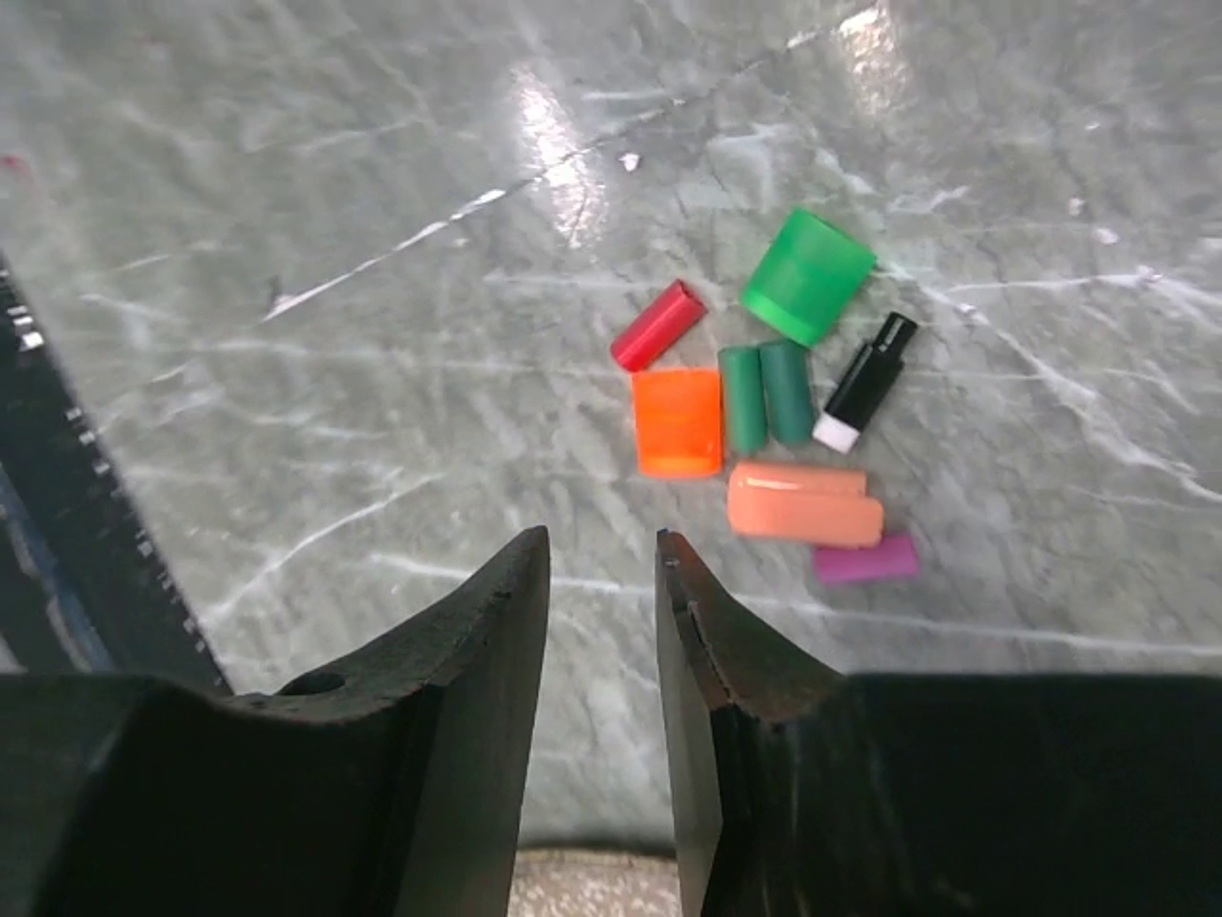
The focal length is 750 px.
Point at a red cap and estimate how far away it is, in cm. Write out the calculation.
Position in the image: (657, 325)
Edge pixels: (620, 366), (694, 292)
Apparent span = √((694 − 620)² + (366 − 292)²) = 105 px
Physical span ≈ 3.2 cm
Distance = focal length × physical span ÷ apparent span = 750 × 3.2 ÷ 105 = 22.9 cm
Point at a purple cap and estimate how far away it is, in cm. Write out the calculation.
Position in the image: (862, 556)
Edge pixels: (814, 565), (915, 552)
Apparent span = √((915 − 814)² + (565 − 552)²) = 102 px
Physical span ≈ 2.9 cm
Distance = focal length × physical span ÷ apparent span = 750 × 2.9 ÷ 102 = 21.3 cm
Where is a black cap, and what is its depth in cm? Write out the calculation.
Position in the image: (869, 369)
Edge pixels: (828, 445), (905, 317)
Apparent span = √((905 − 828)² + (445 − 317)²) = 149 px
Physical span ≈ 4.1 cm
Distance = focal length × physical span ÷ apparent span = 750 × 4.1 ÷ 149 = 20.6 cm
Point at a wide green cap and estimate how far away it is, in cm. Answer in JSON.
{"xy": [806, 276], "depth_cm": 20.4}
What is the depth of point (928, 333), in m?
0.21
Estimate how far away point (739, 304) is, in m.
0.23
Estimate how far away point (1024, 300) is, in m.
0.20
